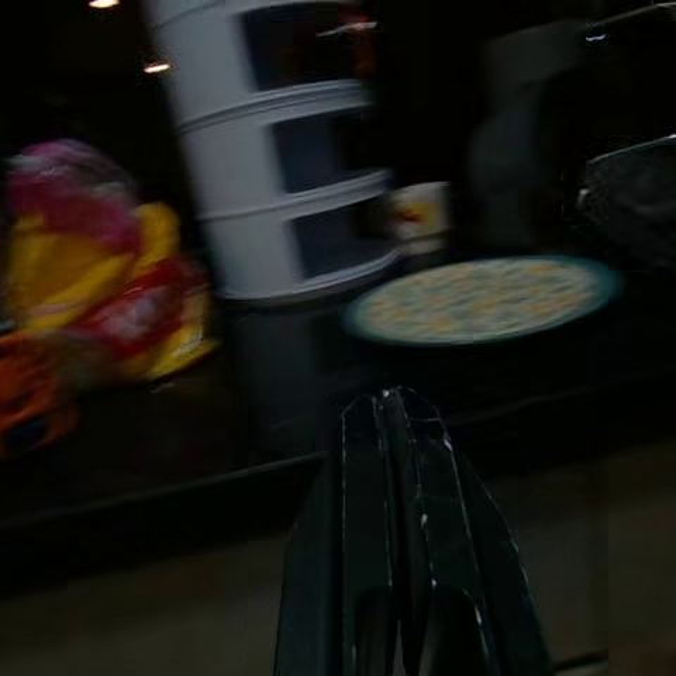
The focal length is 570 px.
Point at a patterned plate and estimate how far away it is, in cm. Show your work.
Location: (499, 299)
Endpoints: (346, 318), (618, 284)
Apparent size = √((618 − 346)² + (318 − 284)²) = 274 px
True size ≈ 21.5 cm
Distance from the camera = focal length × true size / apparent size = 570 × 21.5 / 274 = 44.7 cm
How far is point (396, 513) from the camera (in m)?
0.074
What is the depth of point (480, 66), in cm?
78.1
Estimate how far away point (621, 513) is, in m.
0.394
